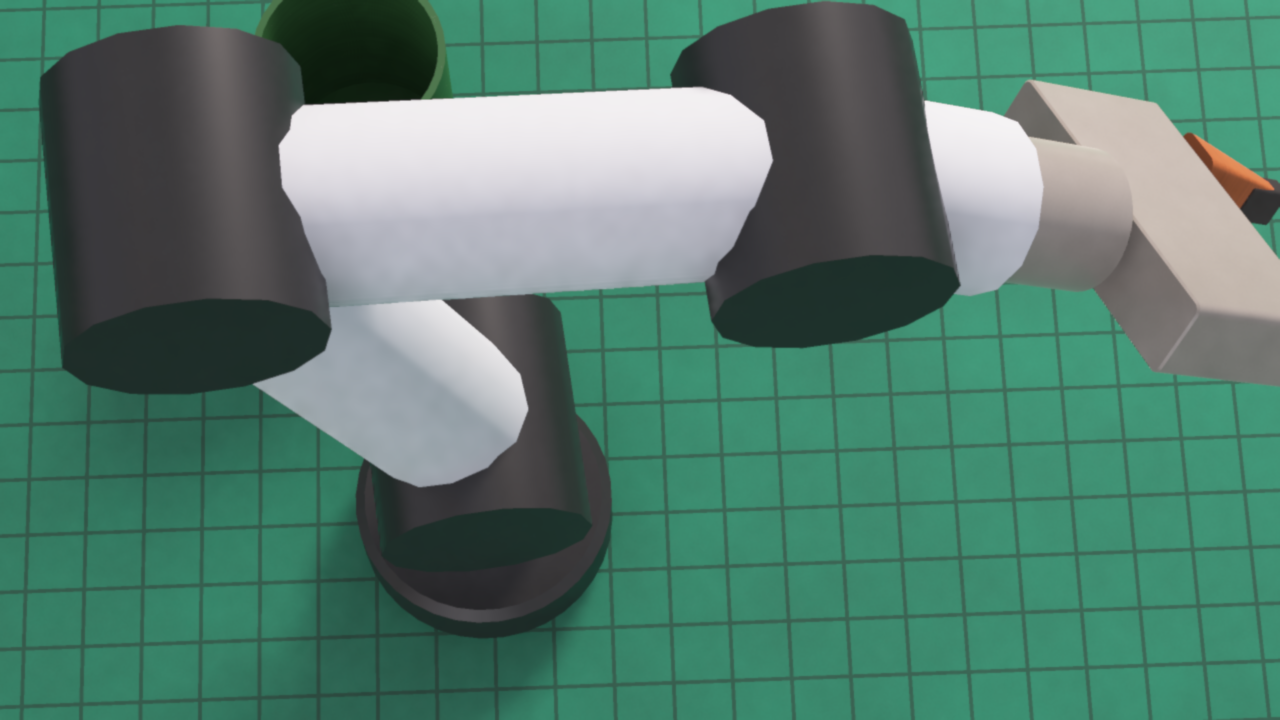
> Okay, the spot at pixel x=607, y=353 versus the spot at pixel x=410, y=415: which one's closer to the camera?
the spot at pixel x=410, y=415
> Okay, the spot at pixel x=218, y=542 versus the spot at pixel x=180, y=259: which one's closer to the camera?
the spot at pixel x=180, y=259
> At what distance from the camera does the spot at pixel x=611, y=474 appear?
roughly 123.2 cm
> I want to know how far the spot at pixel x=559, y=446 is from the camera.
roughly 108.9 cm
> Please report the distance between the lens and the spot at pixel x=543, y=587.
roughly 118.0 cm
> Give an estimate of the distance between the spot at pixel x=543, y=587 and the spot at pixel x=559, y=446.
roughly 10.9 cm
